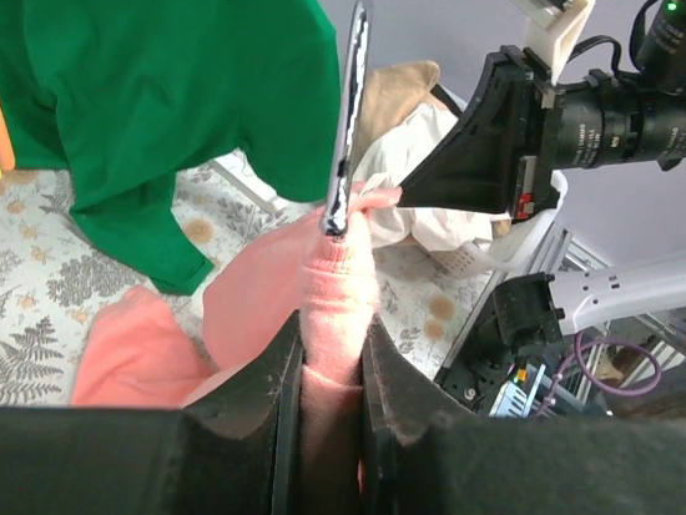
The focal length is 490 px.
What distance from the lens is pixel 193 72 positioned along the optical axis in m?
0.467

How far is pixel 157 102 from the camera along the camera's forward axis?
1.607 feet

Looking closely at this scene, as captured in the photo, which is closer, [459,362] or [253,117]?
[253,117]

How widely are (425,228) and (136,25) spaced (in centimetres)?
38.2

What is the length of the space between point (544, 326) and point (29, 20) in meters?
0.651

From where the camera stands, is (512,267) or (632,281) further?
(512,267)

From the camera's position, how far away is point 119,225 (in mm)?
597

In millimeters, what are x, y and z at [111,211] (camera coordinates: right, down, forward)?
(-289, -58, 601)

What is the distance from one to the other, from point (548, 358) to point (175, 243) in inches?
21.59

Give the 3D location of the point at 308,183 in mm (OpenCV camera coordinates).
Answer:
(-37, -79, 522)

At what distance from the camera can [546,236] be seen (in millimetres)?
847

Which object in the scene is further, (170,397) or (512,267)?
(512,267)

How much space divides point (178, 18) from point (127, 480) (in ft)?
1.568

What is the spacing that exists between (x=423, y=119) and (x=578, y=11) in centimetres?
34.7

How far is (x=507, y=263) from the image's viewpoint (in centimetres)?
65.2

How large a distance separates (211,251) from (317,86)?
0.962 feet

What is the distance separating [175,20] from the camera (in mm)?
433

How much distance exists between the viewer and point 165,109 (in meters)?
0.494

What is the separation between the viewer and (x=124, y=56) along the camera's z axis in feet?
1.641

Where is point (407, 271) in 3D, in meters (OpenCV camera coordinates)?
(0.095, 0.020, 0.719)

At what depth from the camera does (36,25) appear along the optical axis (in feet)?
1.672

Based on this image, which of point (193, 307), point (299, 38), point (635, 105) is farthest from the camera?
point (193, 307)

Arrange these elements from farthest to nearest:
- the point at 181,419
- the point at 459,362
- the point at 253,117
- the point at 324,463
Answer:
the point at 459,362
the point at 253,117
the point at 324,463
the point at 181,419
